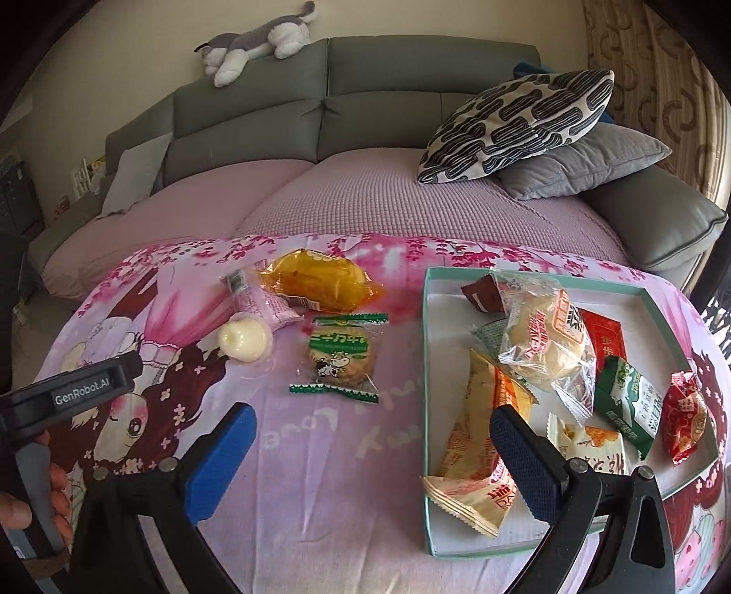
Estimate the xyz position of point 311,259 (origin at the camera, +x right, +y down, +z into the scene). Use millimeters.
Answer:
(-52, -55, 238)

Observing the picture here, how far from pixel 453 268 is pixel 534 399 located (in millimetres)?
138

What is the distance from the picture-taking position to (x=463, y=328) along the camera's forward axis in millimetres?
234

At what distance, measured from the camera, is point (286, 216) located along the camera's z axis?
1.424 ft

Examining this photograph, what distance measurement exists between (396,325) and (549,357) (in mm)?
139

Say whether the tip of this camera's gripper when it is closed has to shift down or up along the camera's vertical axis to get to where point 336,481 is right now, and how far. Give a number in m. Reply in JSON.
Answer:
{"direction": "down", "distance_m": 0.063}

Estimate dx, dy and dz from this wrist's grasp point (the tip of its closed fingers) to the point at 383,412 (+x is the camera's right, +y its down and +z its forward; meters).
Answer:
(0.008, 0.026, 0.059)

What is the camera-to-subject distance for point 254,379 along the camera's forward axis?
21.1 centimetres

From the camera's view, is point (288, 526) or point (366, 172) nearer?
point (288, 526)

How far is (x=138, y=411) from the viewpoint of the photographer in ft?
0.61

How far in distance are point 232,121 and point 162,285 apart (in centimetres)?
89.4

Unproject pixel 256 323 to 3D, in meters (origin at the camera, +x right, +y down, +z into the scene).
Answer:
(-0.097, 0.001, 0.225)

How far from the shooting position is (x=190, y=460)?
6.4 cm

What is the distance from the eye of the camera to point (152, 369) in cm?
21.9

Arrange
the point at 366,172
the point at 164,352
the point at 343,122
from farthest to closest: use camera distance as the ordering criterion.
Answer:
the point at 343,122
the point at 366,172
the point at 164,352

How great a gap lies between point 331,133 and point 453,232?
68.5 centimetres

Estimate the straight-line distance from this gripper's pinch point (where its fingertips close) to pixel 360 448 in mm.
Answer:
62

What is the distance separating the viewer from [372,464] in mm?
163

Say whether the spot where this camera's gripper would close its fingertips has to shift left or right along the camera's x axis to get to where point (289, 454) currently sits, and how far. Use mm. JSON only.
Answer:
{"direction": "left", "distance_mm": 55}

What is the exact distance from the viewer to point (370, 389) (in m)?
0.20

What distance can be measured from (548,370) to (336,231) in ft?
1.11

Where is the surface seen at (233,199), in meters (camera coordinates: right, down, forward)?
(-0.329, -0.294, 0.571)

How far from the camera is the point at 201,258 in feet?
1.15

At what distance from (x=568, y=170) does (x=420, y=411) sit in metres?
0.48

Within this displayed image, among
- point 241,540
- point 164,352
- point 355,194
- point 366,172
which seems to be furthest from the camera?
point 366,172

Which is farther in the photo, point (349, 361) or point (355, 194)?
point (355, 194)

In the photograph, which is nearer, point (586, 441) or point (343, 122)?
point (586, 441)
